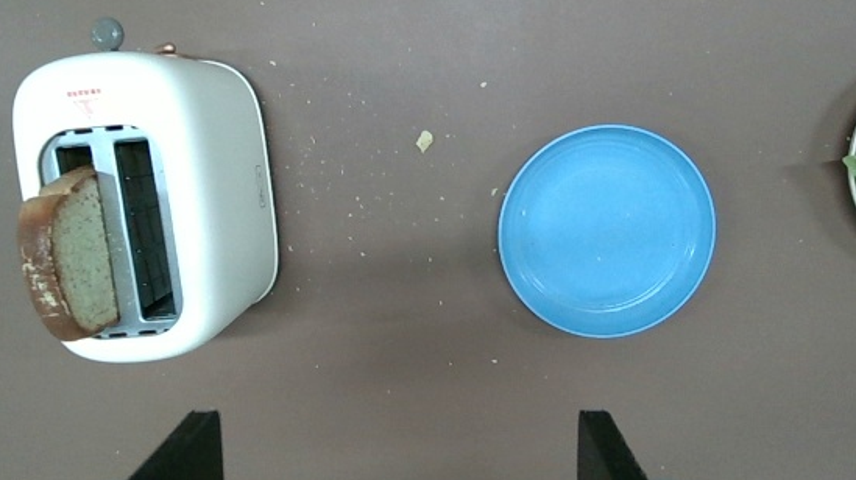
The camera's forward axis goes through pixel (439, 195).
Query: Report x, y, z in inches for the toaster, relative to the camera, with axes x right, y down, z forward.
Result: -7.3, -1.9, 16.1
